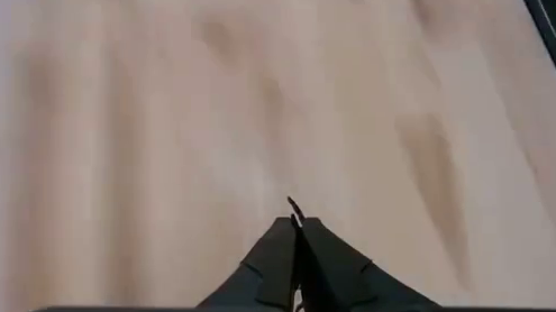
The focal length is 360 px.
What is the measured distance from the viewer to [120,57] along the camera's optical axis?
256mm

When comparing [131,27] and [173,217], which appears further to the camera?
[131,27]

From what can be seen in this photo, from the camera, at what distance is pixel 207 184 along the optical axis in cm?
22.9

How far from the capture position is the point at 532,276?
0.729 ft

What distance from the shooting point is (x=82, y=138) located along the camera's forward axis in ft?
0.77

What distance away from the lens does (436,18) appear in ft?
0.94

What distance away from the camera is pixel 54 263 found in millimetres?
205

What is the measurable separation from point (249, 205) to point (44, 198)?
0.13 meters

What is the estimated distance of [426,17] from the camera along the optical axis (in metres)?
0.29

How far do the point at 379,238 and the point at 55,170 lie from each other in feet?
0.68

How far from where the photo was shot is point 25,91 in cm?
24.2

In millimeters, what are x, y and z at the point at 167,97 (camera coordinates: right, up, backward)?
(-76, 40, -248)

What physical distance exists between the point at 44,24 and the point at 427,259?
30.9cm

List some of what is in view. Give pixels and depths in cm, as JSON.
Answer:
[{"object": "thin dark wisp", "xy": [294, 205], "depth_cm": 22.8}]

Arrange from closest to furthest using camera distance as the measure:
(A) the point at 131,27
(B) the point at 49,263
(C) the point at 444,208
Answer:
(B) the point at 49,263 → (C) the point at 444,208 → (A) the point at 131,27

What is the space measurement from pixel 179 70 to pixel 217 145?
6.4 cm

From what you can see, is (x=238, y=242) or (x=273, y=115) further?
(x=273, y=115)

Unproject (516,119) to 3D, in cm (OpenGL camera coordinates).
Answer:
(16.7, 2.5, -26.0)
